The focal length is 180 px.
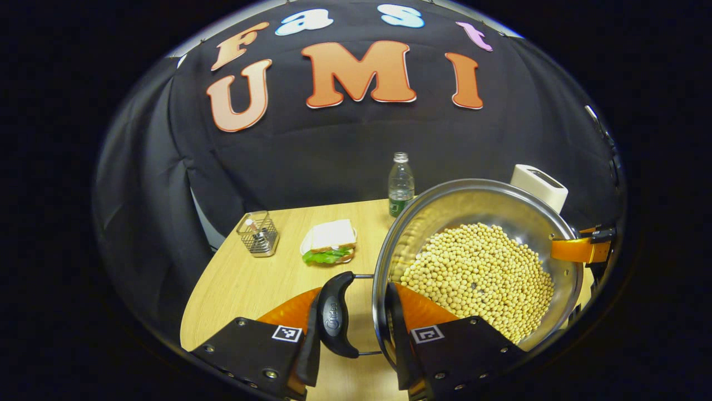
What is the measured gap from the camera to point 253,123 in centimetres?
41.4

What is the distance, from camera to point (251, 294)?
0.723 feet

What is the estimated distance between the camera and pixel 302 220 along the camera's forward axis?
416 millimetres

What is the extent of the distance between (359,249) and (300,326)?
251mm

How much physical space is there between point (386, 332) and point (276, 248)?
1.028 feet

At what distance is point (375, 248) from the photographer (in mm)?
316

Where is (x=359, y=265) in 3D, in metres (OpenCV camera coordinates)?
(0.006, 0.122, 0.279)

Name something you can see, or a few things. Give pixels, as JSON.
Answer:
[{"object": "sandwich plate", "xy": [329, 245]}, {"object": "steel pot", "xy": [478, 206]}]

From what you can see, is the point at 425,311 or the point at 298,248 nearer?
the point at 425,311

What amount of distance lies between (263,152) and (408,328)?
22.57 inches

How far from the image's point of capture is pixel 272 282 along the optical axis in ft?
0.812

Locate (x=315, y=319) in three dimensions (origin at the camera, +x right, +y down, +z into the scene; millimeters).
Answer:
(-23, 75, 77)

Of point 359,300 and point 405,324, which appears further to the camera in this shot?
point 359,300

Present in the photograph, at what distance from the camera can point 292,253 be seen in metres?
0.315

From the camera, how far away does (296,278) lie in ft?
0.846

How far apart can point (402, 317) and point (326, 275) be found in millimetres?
213

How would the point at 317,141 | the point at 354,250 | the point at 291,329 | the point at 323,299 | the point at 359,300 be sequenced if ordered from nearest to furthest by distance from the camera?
1. the point at 291,329
2. the point at 323,299
3. the point at 359,300
4. the point at 354,250
5. the point at 317,141

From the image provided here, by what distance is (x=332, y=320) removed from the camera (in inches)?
3.15
